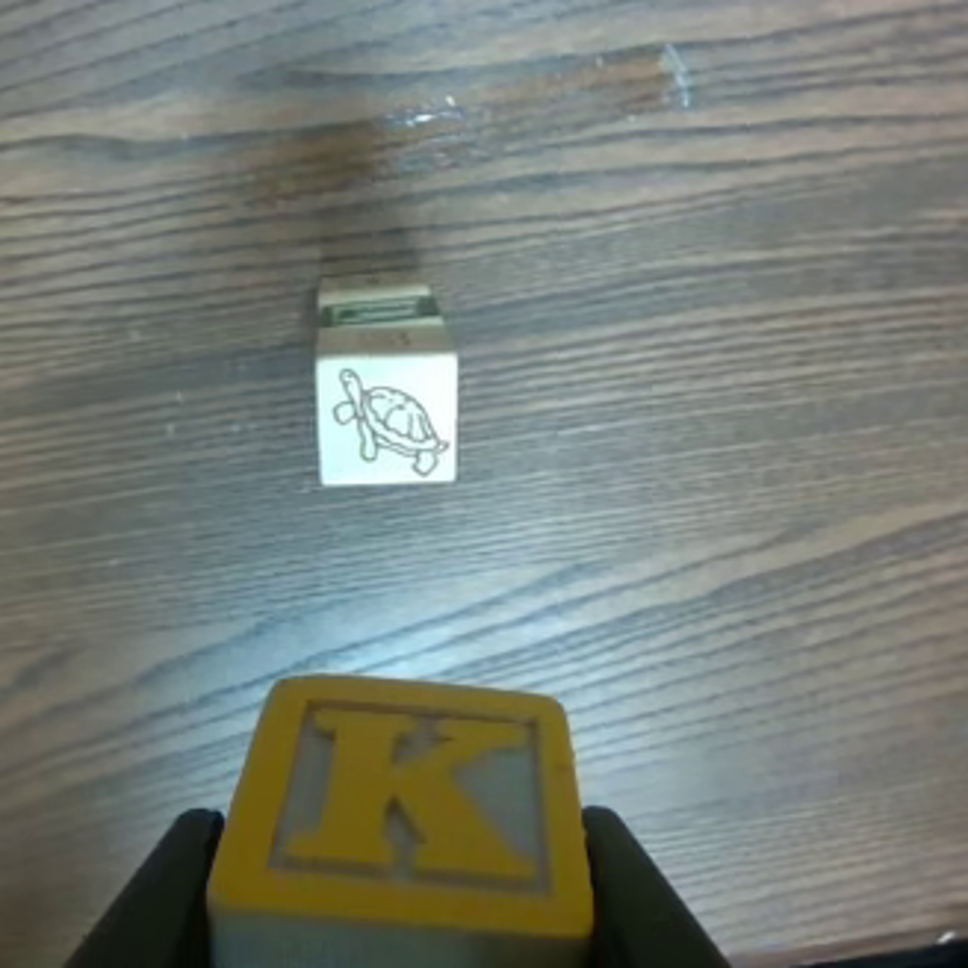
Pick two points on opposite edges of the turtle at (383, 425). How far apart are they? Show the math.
Real size ≈ 2.4 cm
Edges: (337, 405), (440, 450)
Size in pixels = sqrt((440 - 337)^2 + (450 - 405)^2) = 112 px
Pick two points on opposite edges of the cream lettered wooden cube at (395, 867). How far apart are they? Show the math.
Real size ≈ 3.0 cm
Edges: (213, 867), (585, 867)
Size in pixels = 585 - 213 = 372 px
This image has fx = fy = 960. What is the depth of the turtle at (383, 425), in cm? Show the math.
Depth = focal length * real size / size in pixels = 960 * 2.4 / 112 = 20.6 cm
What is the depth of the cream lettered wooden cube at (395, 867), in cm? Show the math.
Depth = focal length * real size / size in pixels = 960 * 3.0 / 372 = 7.7 cm
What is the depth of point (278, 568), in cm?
32.0
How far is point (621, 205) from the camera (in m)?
0.278
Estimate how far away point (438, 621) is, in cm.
33.1
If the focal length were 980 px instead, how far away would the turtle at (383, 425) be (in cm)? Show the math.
Depth = focal length * real size / size in pixels = 980 * 2.4 / 112 = 21.0 cm
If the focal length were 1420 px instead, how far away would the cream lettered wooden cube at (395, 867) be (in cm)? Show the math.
Depth = focal length * real size / size in pixels = 1420 * 3.0 / 372 = 11.5 cm
